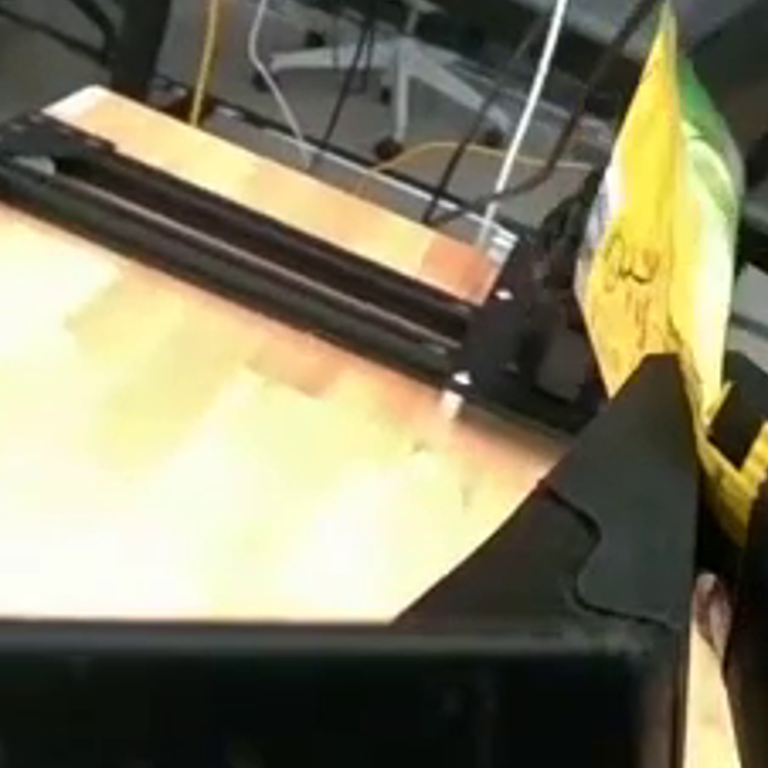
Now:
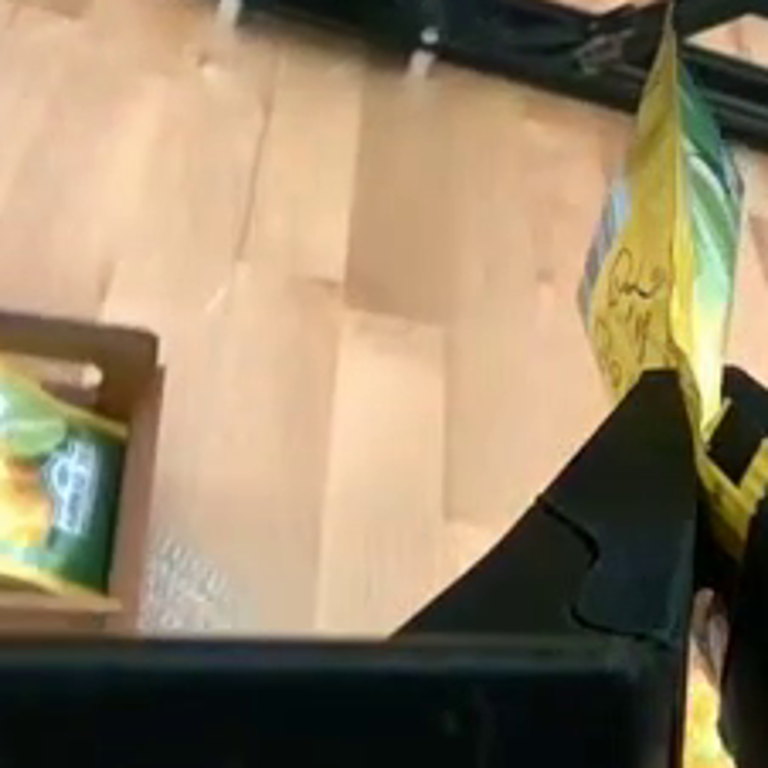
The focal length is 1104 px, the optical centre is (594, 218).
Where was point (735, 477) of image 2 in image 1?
on the gripper
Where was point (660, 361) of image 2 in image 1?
on the gripper
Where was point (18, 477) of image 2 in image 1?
out of view
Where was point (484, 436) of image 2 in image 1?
out of view
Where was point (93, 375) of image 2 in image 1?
hidden
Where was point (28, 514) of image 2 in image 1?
out of view
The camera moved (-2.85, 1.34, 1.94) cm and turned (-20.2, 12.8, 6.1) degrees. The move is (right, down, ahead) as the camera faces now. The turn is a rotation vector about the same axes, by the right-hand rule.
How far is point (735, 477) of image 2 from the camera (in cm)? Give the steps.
Match in image 1: it moves with the camera, so can't triangulate
Estimated depth ≈ 8.3 cm
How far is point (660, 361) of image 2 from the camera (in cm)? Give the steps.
Match in image 1: it moves with the camera, so can't triangulate
Estimated depth ≈ 10.4 cm
